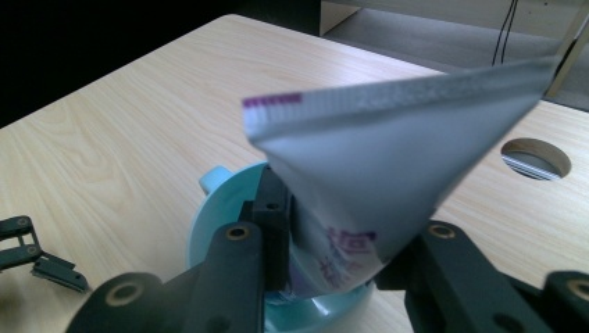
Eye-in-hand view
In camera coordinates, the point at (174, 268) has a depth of 23.6 cm.
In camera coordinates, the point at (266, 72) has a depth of 42.1 cm.
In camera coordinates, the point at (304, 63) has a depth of 42.2 cm.
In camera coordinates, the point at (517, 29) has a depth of 117.8 cm.
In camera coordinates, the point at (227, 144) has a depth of 33.0 cm.
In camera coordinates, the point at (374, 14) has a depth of 203.7 cm.
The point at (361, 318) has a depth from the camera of 19.5 cm.
